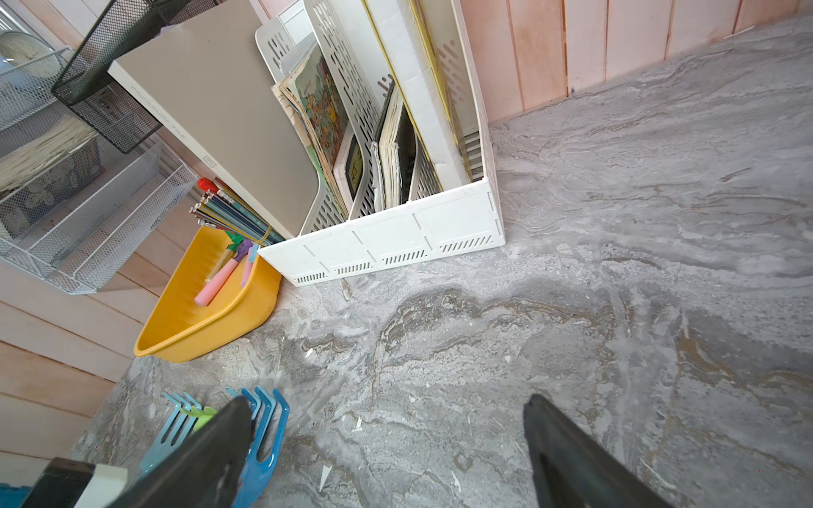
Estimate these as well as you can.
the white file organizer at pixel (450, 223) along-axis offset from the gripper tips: 23.6 cm
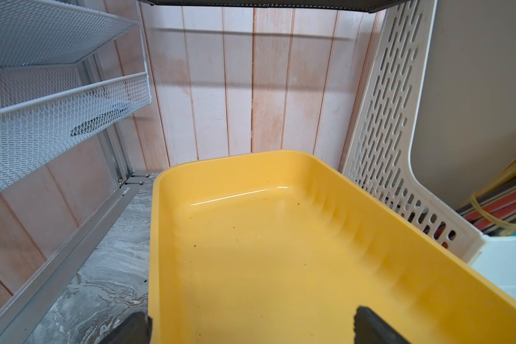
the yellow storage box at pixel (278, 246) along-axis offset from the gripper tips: 16.1 cm
